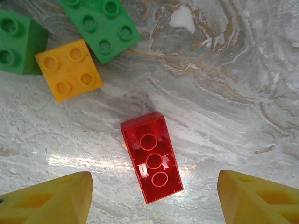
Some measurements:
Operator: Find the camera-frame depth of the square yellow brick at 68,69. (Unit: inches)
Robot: 4.5 inches.
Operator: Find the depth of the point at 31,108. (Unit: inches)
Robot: 5.2 inches.
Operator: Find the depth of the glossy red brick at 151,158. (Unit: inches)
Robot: 5.5 inches.
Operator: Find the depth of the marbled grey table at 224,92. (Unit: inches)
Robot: 6.4 inches.
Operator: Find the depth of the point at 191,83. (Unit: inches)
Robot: 6.1 inches.
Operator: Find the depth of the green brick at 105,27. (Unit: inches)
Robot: 4.5 inches.
